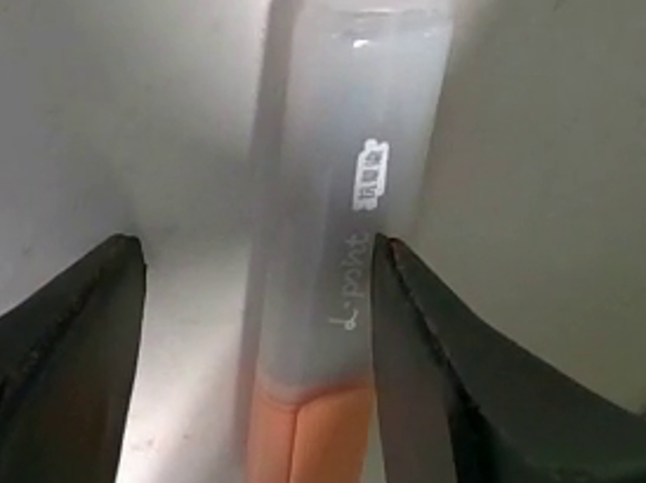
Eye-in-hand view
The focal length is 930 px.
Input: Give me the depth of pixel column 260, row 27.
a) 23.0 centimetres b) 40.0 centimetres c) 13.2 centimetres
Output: c)
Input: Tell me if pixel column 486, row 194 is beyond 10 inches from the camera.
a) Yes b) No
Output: b)
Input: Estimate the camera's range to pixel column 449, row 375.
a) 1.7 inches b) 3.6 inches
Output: b)
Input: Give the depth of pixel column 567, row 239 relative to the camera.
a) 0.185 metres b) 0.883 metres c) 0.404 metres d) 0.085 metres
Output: a)
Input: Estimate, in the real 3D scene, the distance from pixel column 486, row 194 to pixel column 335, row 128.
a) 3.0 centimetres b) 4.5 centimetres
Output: b)
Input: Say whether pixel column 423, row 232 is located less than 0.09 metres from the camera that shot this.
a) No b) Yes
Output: a)
